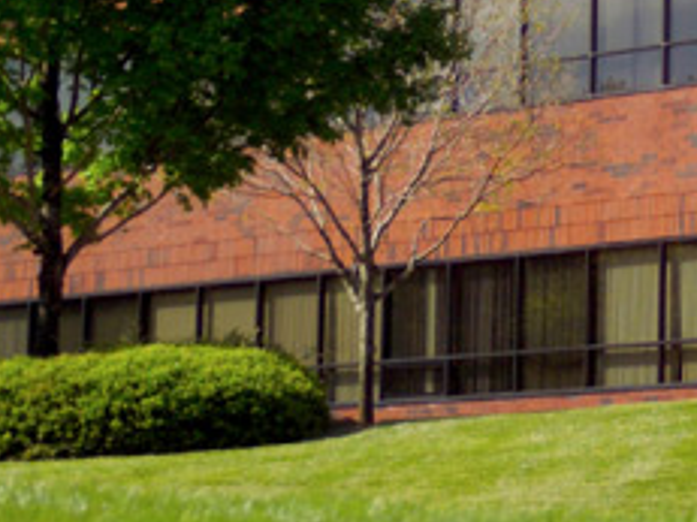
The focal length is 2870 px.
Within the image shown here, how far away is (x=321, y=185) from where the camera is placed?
34.9 m

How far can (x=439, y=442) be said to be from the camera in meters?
26.3

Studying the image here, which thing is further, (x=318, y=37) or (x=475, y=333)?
(x=475, y=333)

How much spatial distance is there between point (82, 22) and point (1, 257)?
640 inches

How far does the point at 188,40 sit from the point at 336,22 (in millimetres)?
1474

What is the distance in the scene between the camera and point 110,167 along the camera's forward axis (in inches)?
1121

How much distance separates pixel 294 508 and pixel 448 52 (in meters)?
16.0

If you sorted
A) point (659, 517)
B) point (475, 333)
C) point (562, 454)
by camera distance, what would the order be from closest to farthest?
point (659, 517) < point (562, 454) < point (475, 333)

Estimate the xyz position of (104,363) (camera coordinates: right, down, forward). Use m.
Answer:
(-2.44, 1.03, 29.50)

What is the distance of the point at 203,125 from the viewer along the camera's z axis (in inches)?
1098

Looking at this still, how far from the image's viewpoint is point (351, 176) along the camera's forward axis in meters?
32.9

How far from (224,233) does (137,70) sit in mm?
12241

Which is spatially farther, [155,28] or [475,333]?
[475,333]

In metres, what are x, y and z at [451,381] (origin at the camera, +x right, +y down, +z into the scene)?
(1.30, 1.53, 36.55)

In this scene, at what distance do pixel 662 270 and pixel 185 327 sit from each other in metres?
8.66

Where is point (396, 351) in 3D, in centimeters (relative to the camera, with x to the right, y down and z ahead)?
(63, 117, 3741)

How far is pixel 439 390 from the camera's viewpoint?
3667 centimetres

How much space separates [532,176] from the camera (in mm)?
34902

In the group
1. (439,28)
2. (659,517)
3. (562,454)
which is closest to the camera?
(659,517)

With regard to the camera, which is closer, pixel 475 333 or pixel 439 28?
pixel 439 28

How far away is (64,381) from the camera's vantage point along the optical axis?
29.6 m

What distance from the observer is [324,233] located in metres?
31.7

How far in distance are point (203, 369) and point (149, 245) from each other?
11.6 m
